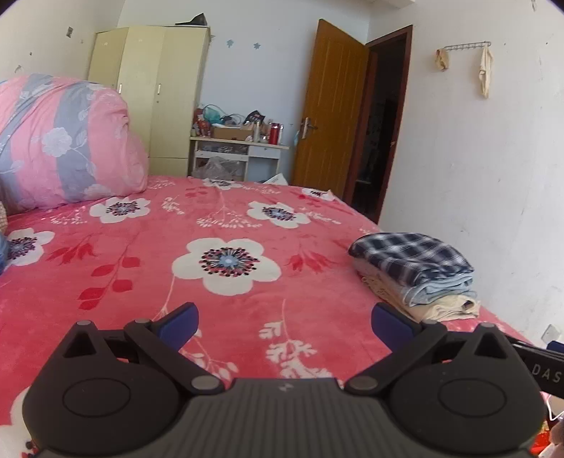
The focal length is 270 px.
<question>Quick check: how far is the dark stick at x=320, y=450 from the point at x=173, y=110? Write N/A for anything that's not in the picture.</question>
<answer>N/A</answer>
<question>Say whether the wardrobe is located less than 400 cm from the camera that shot this. Write N/A for anything that's not in the picture.</question>
<answer>Yes.</answer>
<question>Quick one: depth of the open doorway? Write N/A for anything that's not in the picture.</question>
<answer>300 cm.</answer>
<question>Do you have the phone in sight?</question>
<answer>No.</answer>
